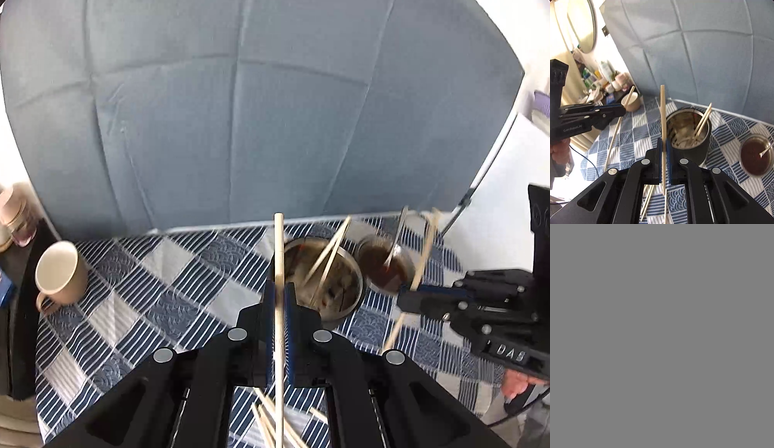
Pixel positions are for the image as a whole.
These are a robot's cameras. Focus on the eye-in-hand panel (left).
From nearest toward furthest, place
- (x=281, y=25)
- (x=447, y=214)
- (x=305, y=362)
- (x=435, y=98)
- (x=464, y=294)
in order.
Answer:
1. (x=305, y=362)
2. (x=464, y=294)
3. (x=281, y=25)
4. (x=435, y=98)
5. (x=447, y=214)

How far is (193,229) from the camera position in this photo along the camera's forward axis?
0.449 meters

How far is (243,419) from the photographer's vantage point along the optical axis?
0.242m

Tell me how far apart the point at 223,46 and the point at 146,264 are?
0.366m

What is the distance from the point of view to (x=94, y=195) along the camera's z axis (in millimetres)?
321

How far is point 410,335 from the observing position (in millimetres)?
369

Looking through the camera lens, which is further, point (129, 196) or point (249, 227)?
point (249, 227)

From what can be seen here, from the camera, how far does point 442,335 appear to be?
375mm

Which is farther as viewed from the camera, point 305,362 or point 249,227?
point 249,227

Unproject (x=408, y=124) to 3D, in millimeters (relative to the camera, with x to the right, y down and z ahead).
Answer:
(259, -194, 381)

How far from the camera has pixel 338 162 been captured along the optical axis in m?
0.416

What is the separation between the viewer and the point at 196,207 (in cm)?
41.3

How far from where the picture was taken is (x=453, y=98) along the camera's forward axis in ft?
1.134

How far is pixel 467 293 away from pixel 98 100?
1.458ft

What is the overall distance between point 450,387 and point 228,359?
1.687 ft

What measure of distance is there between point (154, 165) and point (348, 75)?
0.320 meters

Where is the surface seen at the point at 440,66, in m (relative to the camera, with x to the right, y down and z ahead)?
(0.308, -0.297, 0.288)
